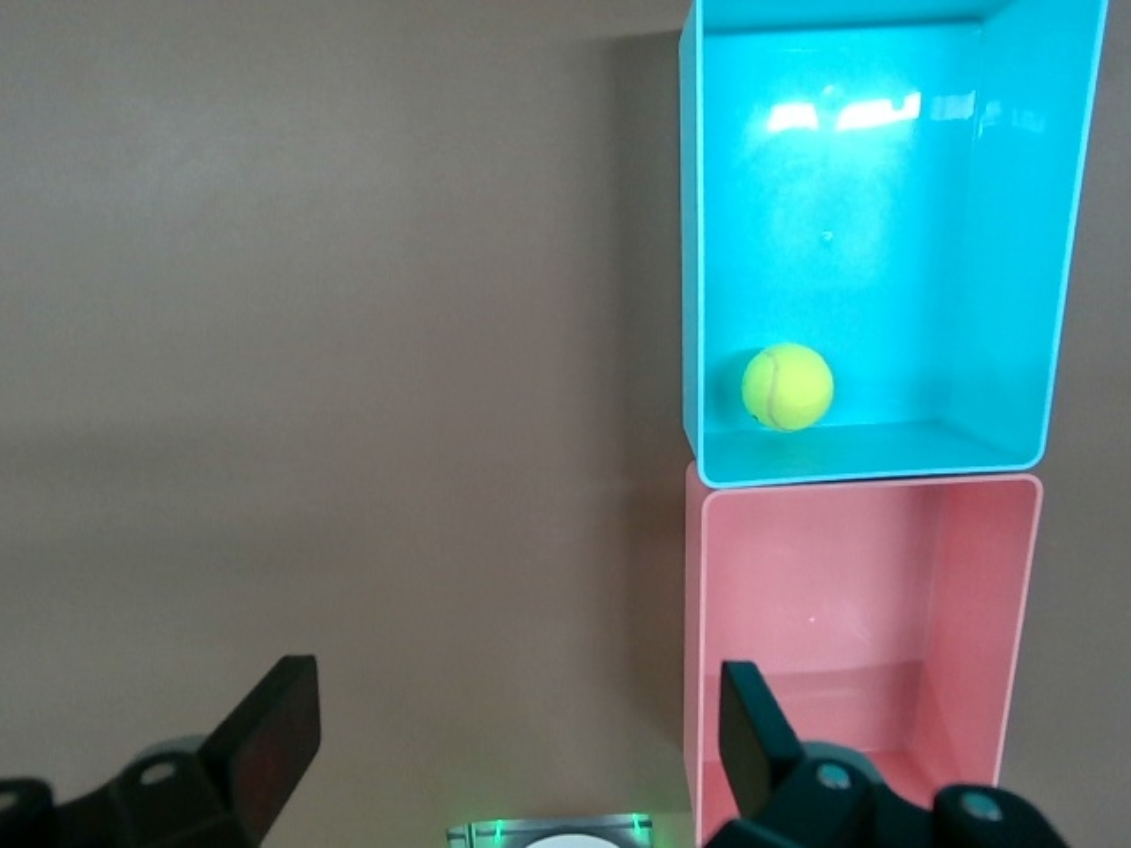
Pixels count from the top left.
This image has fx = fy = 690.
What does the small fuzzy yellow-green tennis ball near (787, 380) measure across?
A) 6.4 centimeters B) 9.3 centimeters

A

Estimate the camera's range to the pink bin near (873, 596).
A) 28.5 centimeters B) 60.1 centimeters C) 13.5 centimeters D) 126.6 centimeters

B

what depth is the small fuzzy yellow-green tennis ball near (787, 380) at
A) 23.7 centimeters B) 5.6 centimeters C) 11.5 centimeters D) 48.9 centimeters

D

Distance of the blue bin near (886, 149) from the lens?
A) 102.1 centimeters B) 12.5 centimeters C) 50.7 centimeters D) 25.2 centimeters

C

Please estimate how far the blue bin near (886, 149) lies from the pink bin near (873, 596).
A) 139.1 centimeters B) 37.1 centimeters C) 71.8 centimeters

B

